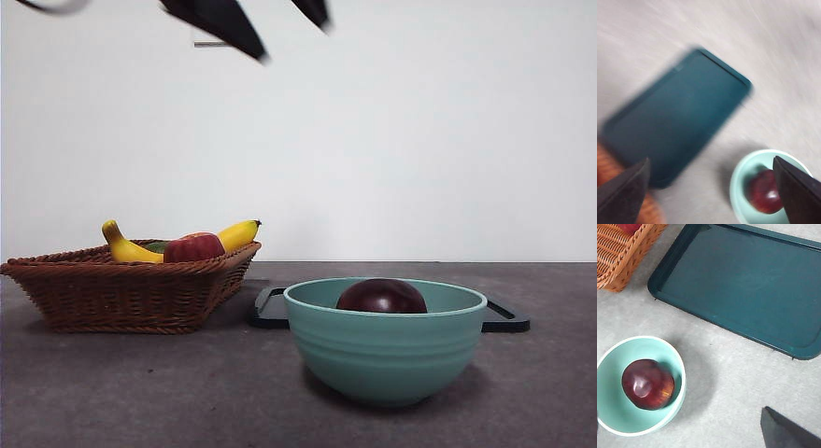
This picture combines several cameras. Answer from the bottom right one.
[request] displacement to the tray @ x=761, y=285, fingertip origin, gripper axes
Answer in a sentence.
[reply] Getting the fingertips onto the tray @ x=761, y=285 requires moving 11.3 cm right, 0.9 cm up and 29.7 cm forward.
